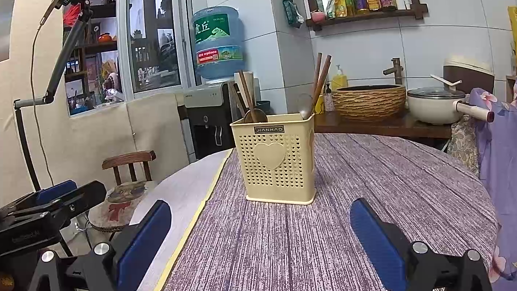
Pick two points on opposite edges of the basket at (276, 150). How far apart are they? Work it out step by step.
Physical size ~ 13.2 cm
Edge pixels: (239, 160), (313, 159)
Size in pixels = sqrt((313 - 239)**2 + (160 - 159)**2) = 74 px
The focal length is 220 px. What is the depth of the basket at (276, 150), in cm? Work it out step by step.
Depth = focal length * physical size / size in pixels = 220 * 13.2 / 74 = 39.2 cm
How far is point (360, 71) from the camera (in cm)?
119.7
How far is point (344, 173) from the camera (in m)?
0.47
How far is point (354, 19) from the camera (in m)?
1.07
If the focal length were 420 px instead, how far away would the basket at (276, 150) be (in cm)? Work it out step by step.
Depth = focal length * physical size / size in pixels = 420 * 13.2 / 74 = 74.9 cm
